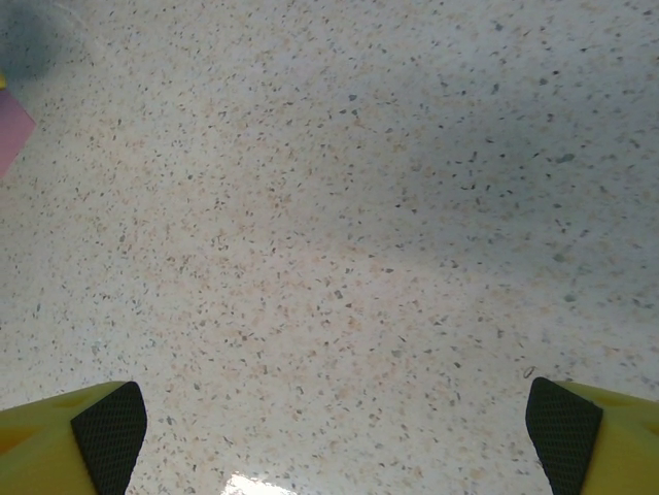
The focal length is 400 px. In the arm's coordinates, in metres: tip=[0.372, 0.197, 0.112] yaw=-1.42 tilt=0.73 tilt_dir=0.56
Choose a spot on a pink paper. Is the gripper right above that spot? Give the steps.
Pink paper: pixel (16, 124)
Spot straight below the gripper: (410, 366)
Gap right in the image ≈ -0.302 m
Gap up in the image ≈ 0.180 m
Image right, in the arm's axes = (cos(yaw), sin(yaw)) = (cos(-1.42), sin(-1.42)) = (0.150, -0.989)
Image up, in the arm's axes = (-sin(yaw), cos(yaw)) = (0.989, 0.150)
Move = gap right · image right + gap up · image up = -0.302 · (0.150, -0.989) + 0.180 · (0.989, 0.150) = (0.133, 0.326) m
Goal = tip + move = (0.372, 0.197) + (0.133, 0.326) = (0.505, 0.523) m
Length of the move = √(0.133² + 0.326²) = 0.352 m
Lined up (within 0.02 m)? 0.352 ≥ 0.02, so no
